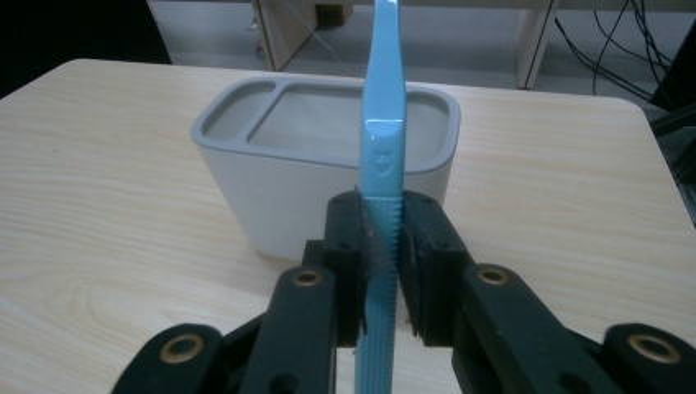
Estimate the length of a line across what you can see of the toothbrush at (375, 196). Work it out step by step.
True span ≈ 1.0 cm
Endpoints: (361, 196), (401, 197)
Apparent span = sqrt((401 - 361)^2 + (197 - 196)^2) = 40 px
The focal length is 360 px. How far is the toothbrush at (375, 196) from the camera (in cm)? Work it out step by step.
Distance from the camera = focal length * true span / apparent span = 360 * 1.0 / 40 = 9.0 cm
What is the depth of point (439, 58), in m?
1.757
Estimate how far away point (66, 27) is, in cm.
122.6
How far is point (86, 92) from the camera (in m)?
0.491
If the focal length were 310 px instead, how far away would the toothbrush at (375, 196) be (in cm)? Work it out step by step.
Distance from the camera = focal length * true span / apparent span = 310 * 1.0 / 40 = 7.8 cm
